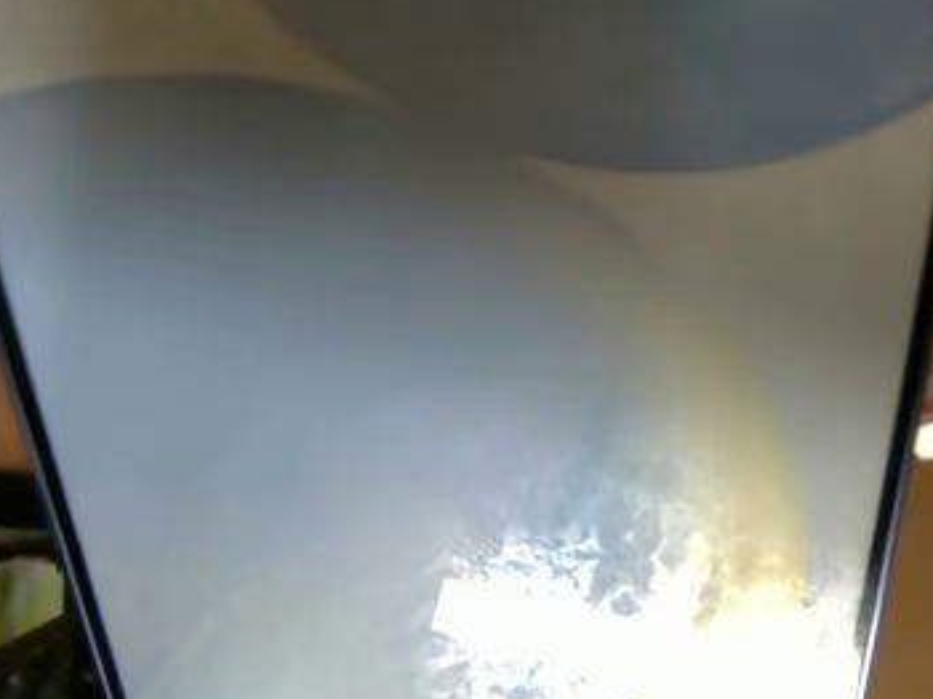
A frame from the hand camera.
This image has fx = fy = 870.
Distance from the fingertips to the phone located at [454, 145]: six centimetres.
